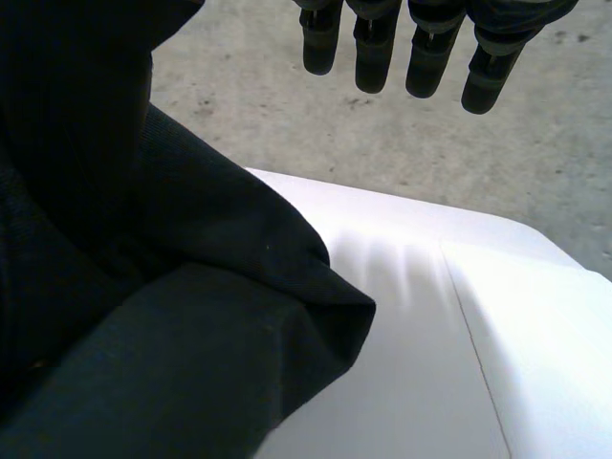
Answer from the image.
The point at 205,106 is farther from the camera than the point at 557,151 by 8.6 centimeters.
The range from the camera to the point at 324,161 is 50.8 centimeters.
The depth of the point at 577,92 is 41.5 centimeters.
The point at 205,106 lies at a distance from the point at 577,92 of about 45.5 centimeters.
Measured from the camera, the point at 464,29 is 42.3 centimeters away.
